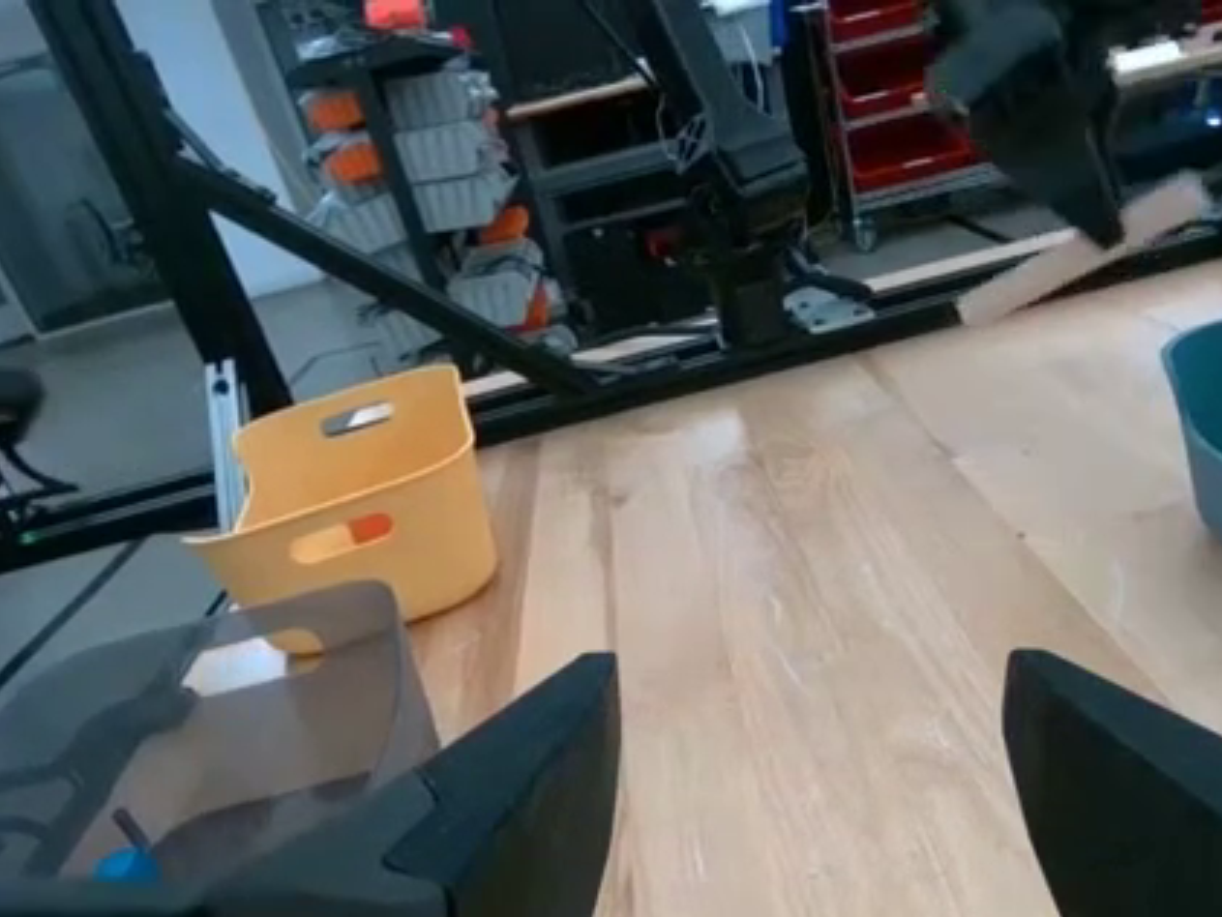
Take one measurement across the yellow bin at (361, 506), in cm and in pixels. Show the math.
Real size ≈ 12.9 cm
Opposite edges: (198, 552), (478, 477)
Size in pixels = √((478 - 198)² + (552 - 477)²) = 290 px
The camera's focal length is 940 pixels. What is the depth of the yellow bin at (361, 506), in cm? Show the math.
Depth = focal length × real size / size in pixels = 940 × 12.9 / 290 = 41.8 cm
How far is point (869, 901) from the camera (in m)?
0.269
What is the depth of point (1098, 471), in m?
0.455
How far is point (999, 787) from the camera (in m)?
0.295
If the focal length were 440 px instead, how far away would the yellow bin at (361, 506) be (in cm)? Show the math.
Depth = focal length × real size / size in pixels = 440 × 12.9 / 290 = 19.6 cm
